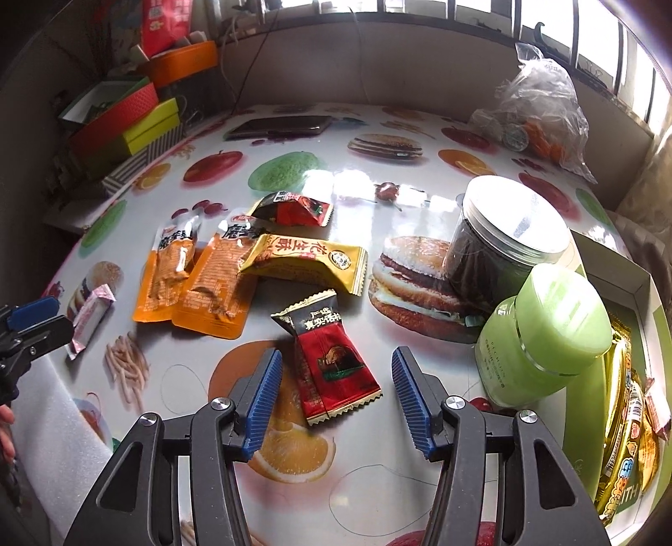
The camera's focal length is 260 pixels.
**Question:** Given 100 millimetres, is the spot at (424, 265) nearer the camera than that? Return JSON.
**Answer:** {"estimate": false}

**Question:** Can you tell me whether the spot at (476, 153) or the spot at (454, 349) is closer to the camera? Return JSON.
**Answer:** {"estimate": "spot at (454, 349)"}

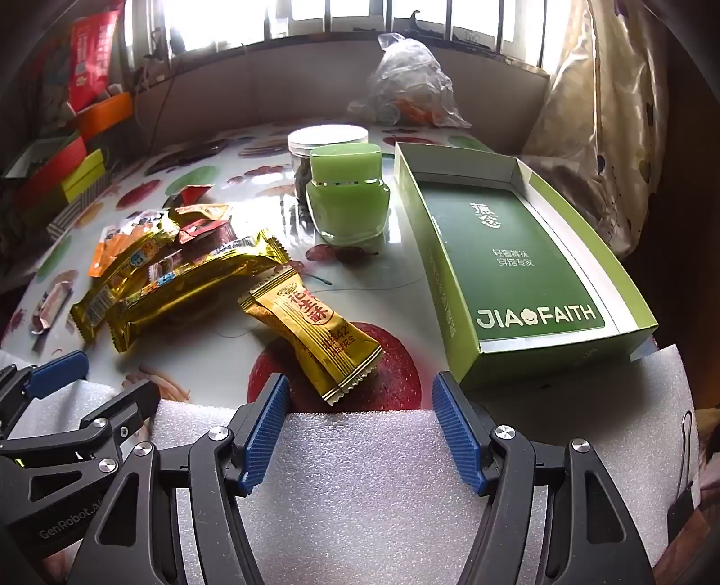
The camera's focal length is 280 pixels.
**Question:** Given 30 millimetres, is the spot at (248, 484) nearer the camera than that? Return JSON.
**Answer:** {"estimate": false}

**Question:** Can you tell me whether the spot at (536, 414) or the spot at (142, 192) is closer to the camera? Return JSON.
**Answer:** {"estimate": "spot at (536, 414)"}

